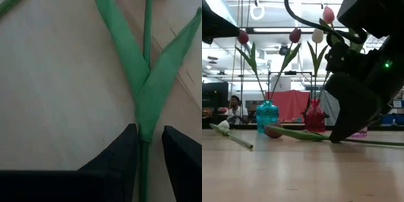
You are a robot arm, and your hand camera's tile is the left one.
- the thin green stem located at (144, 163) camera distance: 0.101 meters
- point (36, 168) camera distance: 0.108 meters
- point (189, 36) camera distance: 0.119 meters
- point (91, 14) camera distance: 0.141 meters
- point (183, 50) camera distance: 0.115 meters
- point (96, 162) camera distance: 0.064 meters
